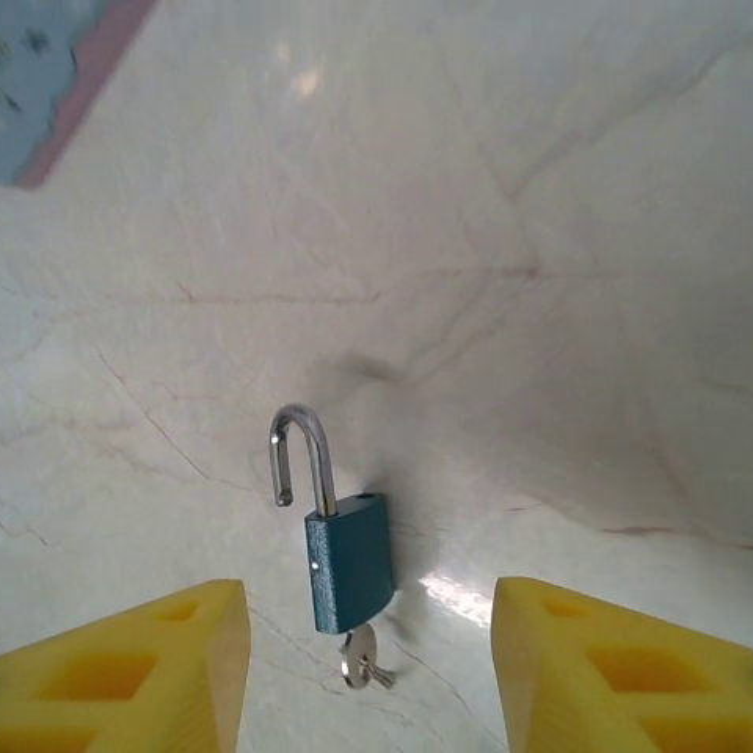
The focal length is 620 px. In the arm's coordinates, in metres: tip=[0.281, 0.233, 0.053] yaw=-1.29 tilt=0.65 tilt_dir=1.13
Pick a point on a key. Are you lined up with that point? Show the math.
Key: at (360, 667)
Going straight down, the gripper lands at: (478, 529)
Gap right in the picture: about -0.026 m
Gap up in the picture: about -0.034 m
Picture right, in the arm's axes = (cos(yaw), sin(yaw)) = (cos(-1.29), sin(-1.29)) = (0.277, -0.961)
Picture up, in the arm's axes = (-sin(yaw), cos(yaw)) = (0.961, 0.277)
Move = gap right * picture right + gap up * picture up = -0.026 * (0.277, -0.961) + (-0.034) * (0.961, 0.277) = (-0.040, 0.016) m
Goal = tip + move = (0.281, 0.233) + (-0.040, 0.016) = (0.241, 0.249) m
Length of the move = sqrt((-0.040)^2 + 0.016^2) = 0.043 m
Lined up (within 0.02 m)? 0.043 >= 0.02, so no
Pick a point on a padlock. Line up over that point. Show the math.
Padlock: at (345, 529)
Going straight down, the gripper lands at: (478, 529)
Gap right in the picture: about -0.023 m
Gap up in the picture: about 0.003 m
Picture right, in the arm's axes = (cos(yaw), sin(yaw)) = (cos(-1.29), sin(-1.29)) = (0.277, -0.961)
Picture up, in the arm's axes = (-sin(yaw), cos(yaw)) = (0.961, 0.277)
Move = gap right * picture right + gap up * picture up = -0.023 * (0.277, -0.961) + 0.003 * (0.961, 0.277) = (-0.003, 0.023) m
Goal = tip + move = (0.281, 0.233) + (-0.003, 0.023) = (0.278, 0.256) m
Length of the move = sqrt((-0.003)^2 + 0.023^2) = 0.023 m
Lined up already (within 0.02 m)? 0.023 >= 0.02, so no
